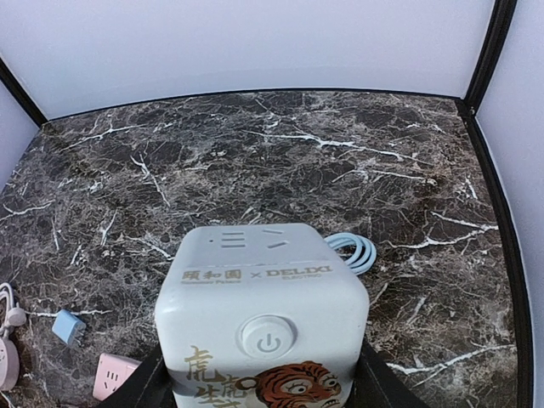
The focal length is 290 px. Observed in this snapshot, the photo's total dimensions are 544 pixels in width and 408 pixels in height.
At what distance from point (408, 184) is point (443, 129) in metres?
0.158

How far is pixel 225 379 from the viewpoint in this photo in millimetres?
70

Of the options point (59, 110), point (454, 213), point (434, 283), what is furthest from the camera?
point (59, 110)

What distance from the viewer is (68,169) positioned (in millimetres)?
552

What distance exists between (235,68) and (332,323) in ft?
1.923

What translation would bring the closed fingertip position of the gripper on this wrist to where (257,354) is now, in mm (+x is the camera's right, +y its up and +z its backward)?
(-2, 14, 26)

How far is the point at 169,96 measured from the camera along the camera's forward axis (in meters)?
0.640

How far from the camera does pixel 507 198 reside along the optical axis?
0.393 m

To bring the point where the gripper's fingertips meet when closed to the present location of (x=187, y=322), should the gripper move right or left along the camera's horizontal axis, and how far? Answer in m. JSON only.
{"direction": "left", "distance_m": 0.019}

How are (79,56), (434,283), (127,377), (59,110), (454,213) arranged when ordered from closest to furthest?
(127,377), (434,283), (454,213), (79,56), (59,110)

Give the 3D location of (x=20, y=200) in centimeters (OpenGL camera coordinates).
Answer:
(-59.0, 1.1, -53.6)

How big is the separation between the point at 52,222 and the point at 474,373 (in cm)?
73.8

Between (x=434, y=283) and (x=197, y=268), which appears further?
(x=434, y=283)

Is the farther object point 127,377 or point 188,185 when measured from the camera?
point 188,185

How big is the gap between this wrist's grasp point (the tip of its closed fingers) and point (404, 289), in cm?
29.7

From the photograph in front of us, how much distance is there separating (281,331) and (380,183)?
15.42 inches

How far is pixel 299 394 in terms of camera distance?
2.92 inches

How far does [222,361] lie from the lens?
0.223 feet

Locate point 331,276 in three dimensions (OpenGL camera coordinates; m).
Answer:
(0.017, -0.018, -0.072)

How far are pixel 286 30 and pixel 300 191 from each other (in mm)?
306

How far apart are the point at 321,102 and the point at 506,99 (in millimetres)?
369

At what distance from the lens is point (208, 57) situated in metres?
0.541

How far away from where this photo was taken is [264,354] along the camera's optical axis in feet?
0.223

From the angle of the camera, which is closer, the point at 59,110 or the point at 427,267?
the point at 427,267

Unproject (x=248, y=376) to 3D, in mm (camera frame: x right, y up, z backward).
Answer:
(-4, -47, -70)

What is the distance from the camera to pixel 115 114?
0.626m

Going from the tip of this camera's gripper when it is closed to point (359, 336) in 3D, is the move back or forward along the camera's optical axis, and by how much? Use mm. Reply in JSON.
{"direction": "back", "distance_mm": 21}
